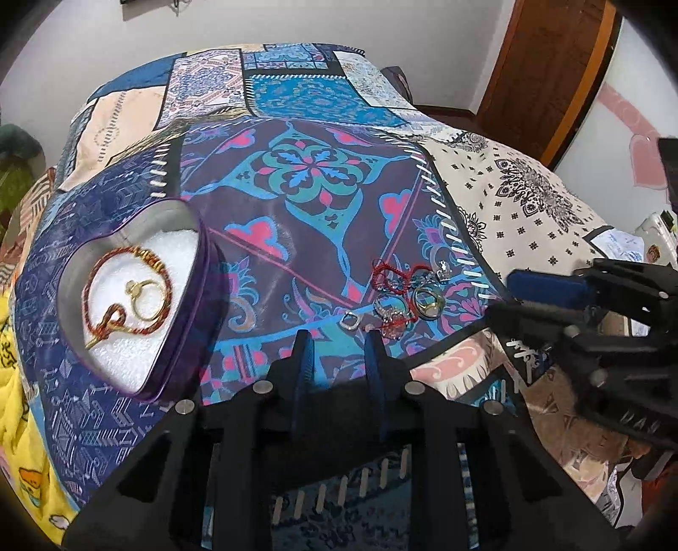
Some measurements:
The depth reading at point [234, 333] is 4.7 inches.
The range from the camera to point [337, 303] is 5.6 inches.
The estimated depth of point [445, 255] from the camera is 6.8 inches.
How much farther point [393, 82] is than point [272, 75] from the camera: 28.6 inches.
